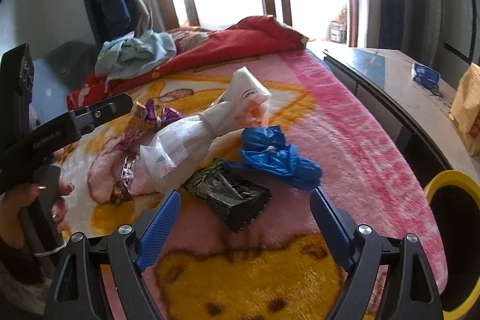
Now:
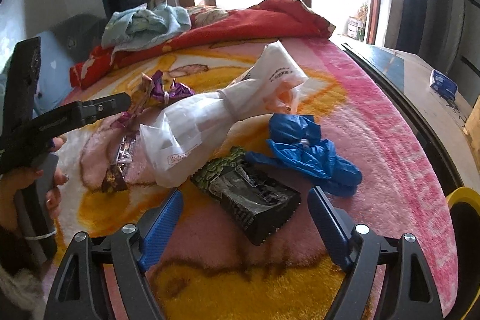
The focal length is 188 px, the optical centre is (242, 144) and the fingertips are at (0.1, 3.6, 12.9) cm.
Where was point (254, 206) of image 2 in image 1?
[230, 201]
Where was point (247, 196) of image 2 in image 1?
[225, 194]
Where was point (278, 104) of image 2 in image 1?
[249, 120]
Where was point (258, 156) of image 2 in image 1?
[234, 163]
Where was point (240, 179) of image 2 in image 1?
[219, 182]
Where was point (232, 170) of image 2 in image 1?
[213, 176]
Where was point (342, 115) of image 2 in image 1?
[310, 121]
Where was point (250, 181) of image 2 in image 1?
[227, 183]
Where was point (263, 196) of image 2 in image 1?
[238, 193]
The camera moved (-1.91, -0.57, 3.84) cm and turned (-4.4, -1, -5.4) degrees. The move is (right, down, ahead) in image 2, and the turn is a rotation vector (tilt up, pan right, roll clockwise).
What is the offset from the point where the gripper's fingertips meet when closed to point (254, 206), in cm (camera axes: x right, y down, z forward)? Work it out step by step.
Same point in image 1: (230, 201)
Lens distortion: small
Without the rotation = (230, 201) rotated by (4.4, 1, 5.4) degrees = (229, 184)
Disparity in x = 229 - 254 = -25 px
Pixels from centre = 229 - 242 = -13 px
Depth = (focal length * move right - pixels from centre * move ahead) / disparity = (188 * (-1.91) - (-13) * 3.84) / (-25) = (-359.08 - (-49.92)) / (-25) = -309.16 / (-25) = 12.4 cm
Right of the camera = (x - centre x) * depth / focal length = (254 - 242) * 12.4 / 188 = 0.8 cm
Down from the camera = (y - centre y) * depth / focal length = (206 - 144) * 12.4 / 188 = 4.1 cm
Offset = (right, down, depth) - fingertips = (0.8, 4.1, 12.4) - (0.1, 3.6, 12.9) = (0.7, 0.5, -0.5) cm
Between the fingers? yes
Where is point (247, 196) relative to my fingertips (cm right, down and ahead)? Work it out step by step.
Same point in image 1: (225, 194)
Lens distortion: small
Without the rotation = (225, 194) rotated by (4.4, 1, 5.4) degrees = (225, 177)
Disparity in x = 225 - 247 = -22 px
Pixels from centre = 225 - 242 = -17 px
Depth = (focal length * move right - pixels from centre * move ahead) / disparity = (188 * (-1.91) - (-17) * 3.84) / (-22) = (-359.08 - (-65.28)) / (-22) = -293.8 / (-22) = 13.4 cm
Right of the camera = (x - centre x) * depth / focal length = (247 - 242) * 13.4 / 188 = 0.4 cm
Down from the camera = (y - centre y) * depth / focal length = (196 - 144) * 13.4 / 188 = 3.7 cm
Offset = (right, down, depth) - fingertips = (0.4, 3.7, 13.4) - (0.1, 3.6, 12.9) = (0.3, 0.1, 0.5) cm
Between the fingers? yes
